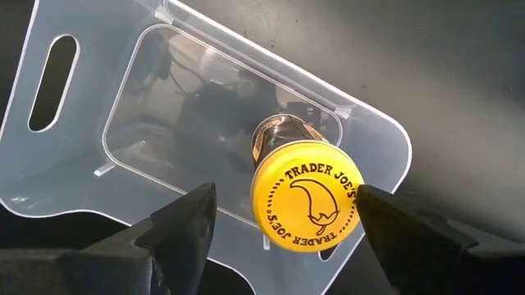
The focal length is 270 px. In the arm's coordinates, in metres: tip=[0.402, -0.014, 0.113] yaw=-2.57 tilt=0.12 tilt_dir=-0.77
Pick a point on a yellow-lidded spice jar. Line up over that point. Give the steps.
Yellow-lidded spice jar: at (308, 204)
Where the gripper would land: (291, 194)
Gap right in the image ~ 0.007 m
Gap up in the image ~ -0.004 m
Image right, in the arm's axes = (cos(yaw), sin(yaw)) = (cos(-2.57), sin(-2.57)) = (-0.841, -0.541)
Image up, in the arm's axes = (-sin(yaw), cos(yaw)) = (0.541, -0.841)
Move = gap right * image right + gap up * image up = 0.007 * (-0.841, -0.541) + (-0.004) * (0.541, -0.841) = (-0.008, 0.000) m
Target = tip + move = (0.402, -0.014) + (-0.008, 0.000) = (0.394, -0.014) m
Distance to move = sqrt((-0.008)**2 + 0.000**2) = 0.008 m
Lined up before the move (within 0.02 m)? 0.008 < 0.02, so yes
